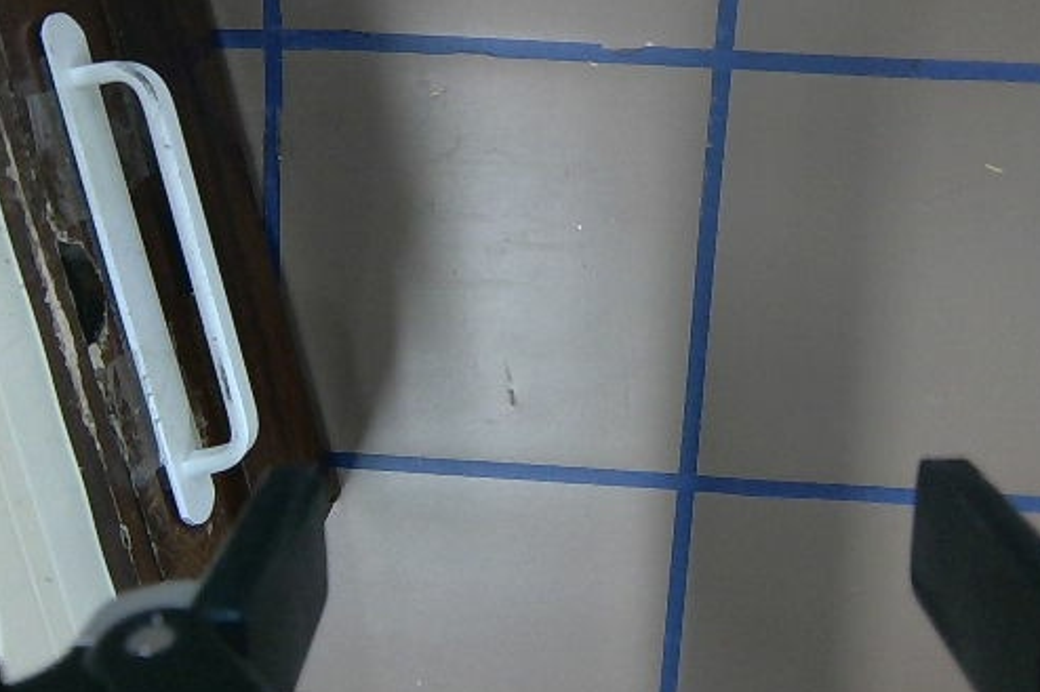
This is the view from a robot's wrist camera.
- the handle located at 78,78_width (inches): 1.5
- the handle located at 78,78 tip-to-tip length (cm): 16.4
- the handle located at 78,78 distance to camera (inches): 14.3
